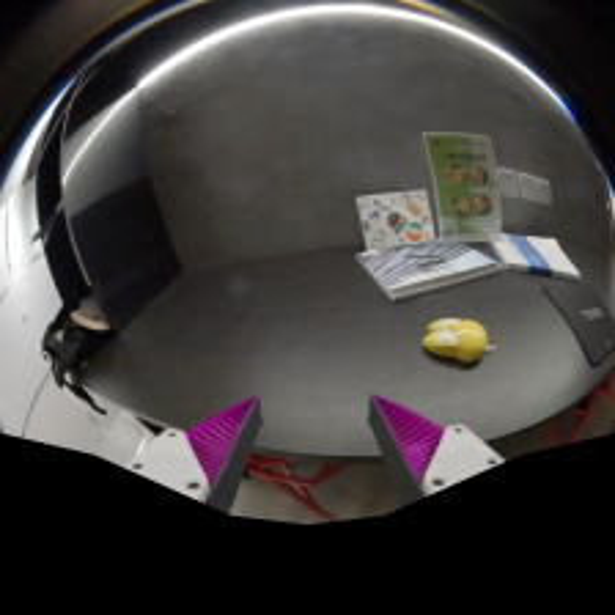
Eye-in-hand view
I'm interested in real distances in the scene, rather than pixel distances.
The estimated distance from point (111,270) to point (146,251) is 0.174 m.
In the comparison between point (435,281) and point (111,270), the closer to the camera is point (435,281).
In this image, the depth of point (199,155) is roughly 0.611 m.
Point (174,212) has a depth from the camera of 0.733 m.
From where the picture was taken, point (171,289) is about 0.732 m away.
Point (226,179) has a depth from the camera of 0.651 m.
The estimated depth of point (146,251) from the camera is 0.681 m.
